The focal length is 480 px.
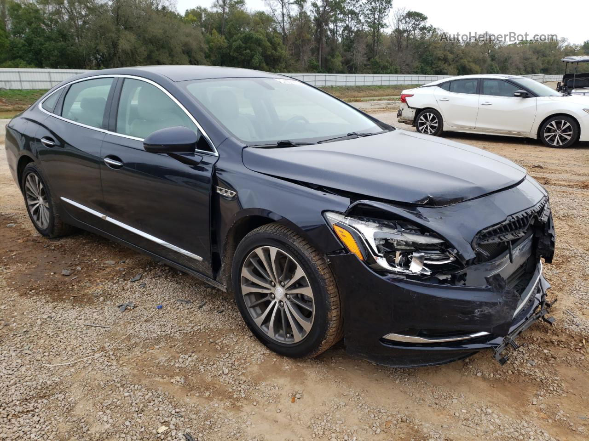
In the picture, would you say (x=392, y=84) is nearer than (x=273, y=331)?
No

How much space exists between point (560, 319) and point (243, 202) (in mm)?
2257

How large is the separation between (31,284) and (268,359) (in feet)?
7.46

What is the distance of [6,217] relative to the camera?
18.3ft

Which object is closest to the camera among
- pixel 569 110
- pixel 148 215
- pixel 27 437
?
pixel 27 437

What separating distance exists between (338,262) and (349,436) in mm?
821

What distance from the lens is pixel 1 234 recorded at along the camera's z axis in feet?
16.5

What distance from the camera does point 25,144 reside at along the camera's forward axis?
181 inches

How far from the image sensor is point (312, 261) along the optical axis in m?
2.47

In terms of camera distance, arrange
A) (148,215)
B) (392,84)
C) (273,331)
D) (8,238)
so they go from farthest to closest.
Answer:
(392,84) > (8,238) > (148,215) > (273,331)

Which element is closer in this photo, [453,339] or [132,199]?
[453,339]

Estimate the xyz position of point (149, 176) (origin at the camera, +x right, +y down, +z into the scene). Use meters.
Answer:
(-1.00, -0.30, 3.29)

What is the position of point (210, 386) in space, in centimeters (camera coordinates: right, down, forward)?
(-46, 91, 261)

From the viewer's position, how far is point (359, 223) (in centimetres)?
234

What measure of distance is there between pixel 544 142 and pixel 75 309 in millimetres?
9871

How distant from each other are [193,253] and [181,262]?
0.20 meters

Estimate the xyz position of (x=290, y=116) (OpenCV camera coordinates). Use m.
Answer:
(-0.03, -0.76, 3.51)

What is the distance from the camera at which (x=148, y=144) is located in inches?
115

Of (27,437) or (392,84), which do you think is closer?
(27,437)

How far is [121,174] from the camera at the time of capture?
11.5 feet

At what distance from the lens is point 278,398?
8.23 feet

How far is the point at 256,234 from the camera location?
8.94ft

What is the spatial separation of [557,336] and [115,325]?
9.46 ft
